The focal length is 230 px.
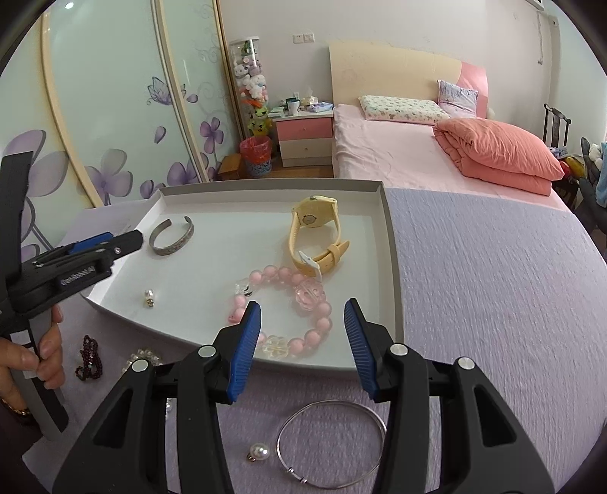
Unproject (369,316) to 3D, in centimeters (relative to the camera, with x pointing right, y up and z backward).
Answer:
(5.3, -5.5, -17.6)

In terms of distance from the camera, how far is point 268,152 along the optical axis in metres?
1.750

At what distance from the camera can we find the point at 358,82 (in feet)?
5.054

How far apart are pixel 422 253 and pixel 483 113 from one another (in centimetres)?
228.6

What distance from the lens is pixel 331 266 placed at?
208 millimetres

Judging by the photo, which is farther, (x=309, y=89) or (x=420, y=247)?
(x=309, y=89)

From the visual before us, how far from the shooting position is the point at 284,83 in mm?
1670

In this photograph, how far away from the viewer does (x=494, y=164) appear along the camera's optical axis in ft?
2.414

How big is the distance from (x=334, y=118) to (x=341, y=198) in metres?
1.523

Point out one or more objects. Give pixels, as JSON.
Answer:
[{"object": "pink bead bracelet", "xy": [288, 304]}]

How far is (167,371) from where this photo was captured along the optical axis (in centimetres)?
6.7

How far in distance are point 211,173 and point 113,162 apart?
0.869 metres

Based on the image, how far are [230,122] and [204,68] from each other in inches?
23.33

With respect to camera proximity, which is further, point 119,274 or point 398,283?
point 119,274

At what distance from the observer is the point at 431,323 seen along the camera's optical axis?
165mm

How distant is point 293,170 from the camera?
1838 millimetres

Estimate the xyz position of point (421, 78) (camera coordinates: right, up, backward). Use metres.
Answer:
(0.999, 1.413, -1.397)

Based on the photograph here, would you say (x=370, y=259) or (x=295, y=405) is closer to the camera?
(x=295, y=405)
